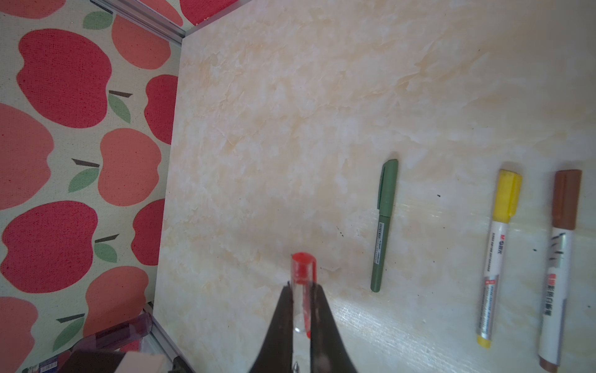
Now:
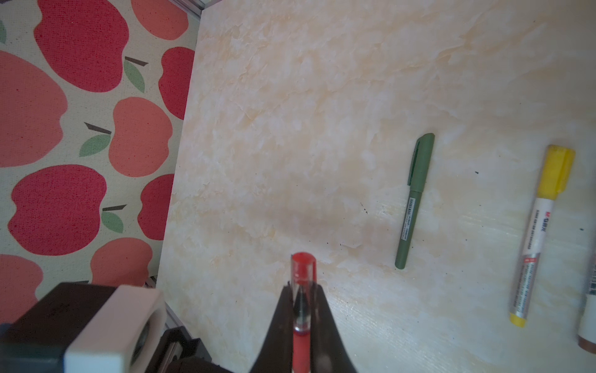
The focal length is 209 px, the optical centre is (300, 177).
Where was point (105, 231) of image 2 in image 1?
[98, 263]
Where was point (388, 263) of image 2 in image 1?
[365, 285]
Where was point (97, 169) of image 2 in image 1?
[87, 203]
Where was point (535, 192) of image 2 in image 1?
[491, 215]
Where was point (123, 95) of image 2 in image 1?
[109, 127]
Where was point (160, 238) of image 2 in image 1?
[155, 263]
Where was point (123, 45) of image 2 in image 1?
[106, 80]
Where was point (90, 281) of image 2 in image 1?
[86, 313]
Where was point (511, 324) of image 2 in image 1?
[479, 345]
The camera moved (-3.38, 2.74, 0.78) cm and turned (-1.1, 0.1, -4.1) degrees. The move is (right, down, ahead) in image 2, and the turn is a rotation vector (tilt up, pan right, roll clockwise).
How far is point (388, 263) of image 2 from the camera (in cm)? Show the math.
Match in image 1: (365, 285)
Lens distortion: small, but non-square pixels can throw off triangulation
Depth ≈ 23.9 cm
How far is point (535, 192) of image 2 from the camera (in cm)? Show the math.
Match in image 1: (491, 215)
Lens distortion: small
Without the rotation = (491, 215) rotated by (1.1, -0.1, 4.1) degrees = (487, 224)
Disparity in x = 487 - 535 = -48 px
Pixels from centre = 487 - 300 = 187 px
Depth = (focal length · move right - pixels from centre · move ahead) / disparity = (209 · (-3.38) - 187 · 0.78) / (-48) = (-706.42 - 145.86) / (-48) = -852.28 / (-48) = 17.8 cm
